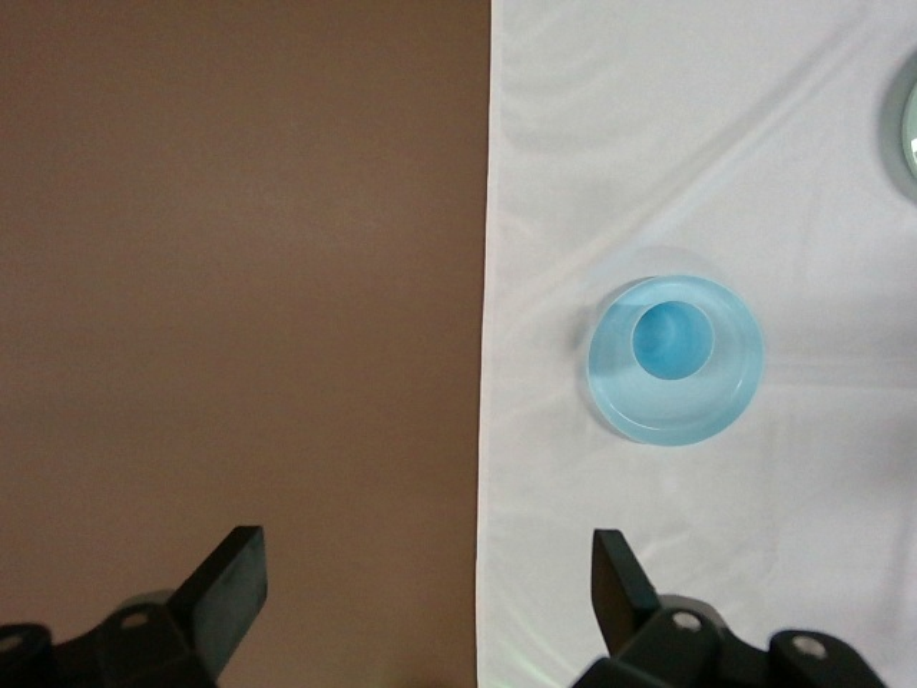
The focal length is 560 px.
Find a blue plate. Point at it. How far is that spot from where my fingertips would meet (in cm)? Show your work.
Where the fingertips would meet: at (428, 560), depth ≈ 16.4 cm
Blue plate: at (677, 350), depth ≈ 57.8 cm
Ahead = object depth - fingertip depth = 57.8 - 16.4 = 41.4 cm
Right of the fingertips ≈ 23.3 cm
Down from the fingertips ≈ -6.2 cm
Straight-line distance = sqrt(ahead^2 + right^2 + down^2) = sqrt(41.4^2 + 23.3^2 + (-6.2)^2) = 47.9 cm
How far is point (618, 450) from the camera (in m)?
0.622
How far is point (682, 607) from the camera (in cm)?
10.8
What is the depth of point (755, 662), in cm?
10.0
